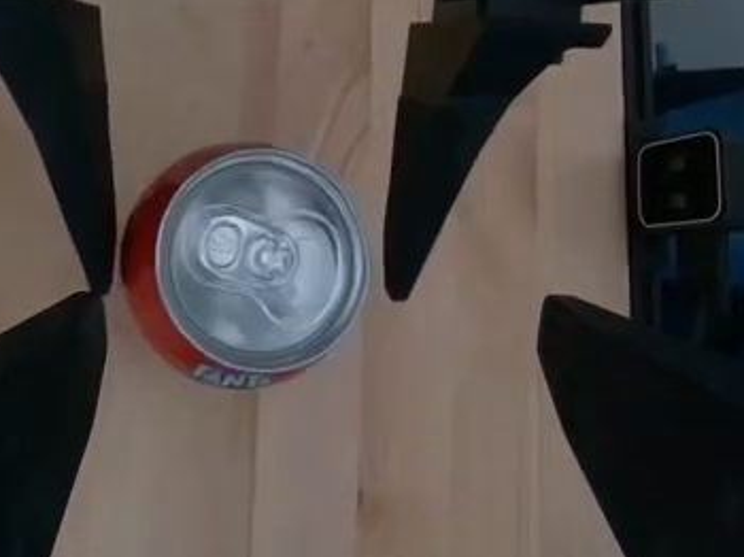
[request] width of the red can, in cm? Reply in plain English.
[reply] I'd estimate 6.0 cm.
